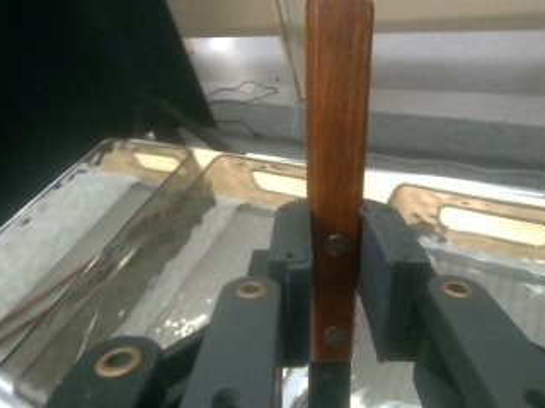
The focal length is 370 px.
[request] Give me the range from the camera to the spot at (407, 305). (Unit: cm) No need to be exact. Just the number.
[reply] 7
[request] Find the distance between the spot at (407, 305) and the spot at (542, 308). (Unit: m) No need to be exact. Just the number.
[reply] 0.29
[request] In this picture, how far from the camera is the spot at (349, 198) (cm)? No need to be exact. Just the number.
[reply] 8
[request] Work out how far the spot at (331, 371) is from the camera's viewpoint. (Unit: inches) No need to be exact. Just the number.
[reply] 4
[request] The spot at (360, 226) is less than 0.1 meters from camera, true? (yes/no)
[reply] yes
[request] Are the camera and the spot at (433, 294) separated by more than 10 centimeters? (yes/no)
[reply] no
